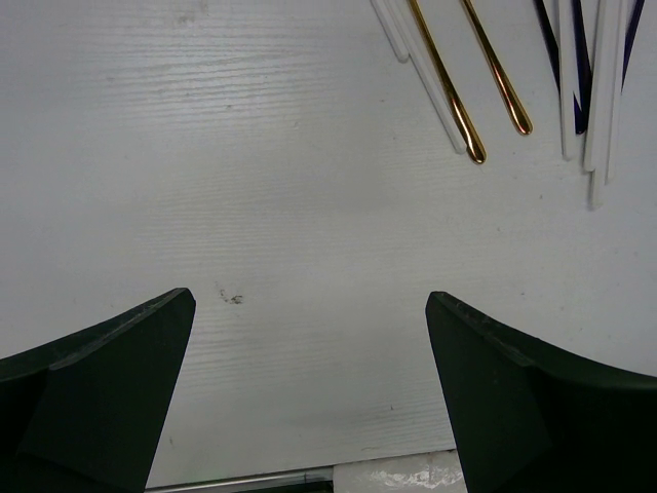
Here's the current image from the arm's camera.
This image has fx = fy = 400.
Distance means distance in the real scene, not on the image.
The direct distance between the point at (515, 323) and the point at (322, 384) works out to 15.4 cm.
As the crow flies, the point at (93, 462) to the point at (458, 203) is 26.1 cm.
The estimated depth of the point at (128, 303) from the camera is 27.4 cm.
